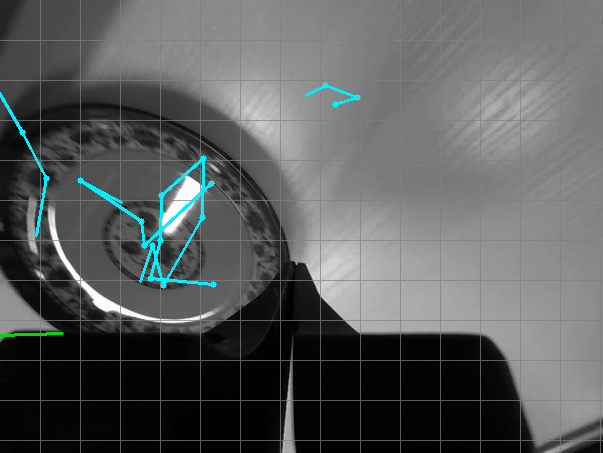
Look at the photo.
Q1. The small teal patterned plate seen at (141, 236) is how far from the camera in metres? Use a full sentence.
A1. The camera's distance to the small teal patterned plate seen at (141, 236) comes out to 0.187 meters.

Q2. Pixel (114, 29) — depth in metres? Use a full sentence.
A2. The picture puts pixel (114, 29) at a depth of 0.145 meters.

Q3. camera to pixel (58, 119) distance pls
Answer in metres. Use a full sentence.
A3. Judging by eye, pixel (58, 119) is 0.150 meters from the camera.

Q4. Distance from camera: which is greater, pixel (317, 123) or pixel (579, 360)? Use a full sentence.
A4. Between pixel (579, 360) and pixel (317, 123), the one that lies farther from the camera is pixel (579, 360).

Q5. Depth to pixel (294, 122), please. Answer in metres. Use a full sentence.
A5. The camera depth at pixel (294, 122) is 0.158 meters.

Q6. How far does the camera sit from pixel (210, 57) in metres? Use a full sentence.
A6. The distance between the lens and pixel (210, 57) is 0.148 meters.

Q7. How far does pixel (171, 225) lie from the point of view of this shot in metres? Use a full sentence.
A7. From the lens, pixel (171, 225) is about 0.183 meters away.

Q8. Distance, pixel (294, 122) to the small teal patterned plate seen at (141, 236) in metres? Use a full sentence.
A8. The actual distance between pixel (294, 122) and the small teal patterned plate seen at (141, 236) is close to 0.097 meters.

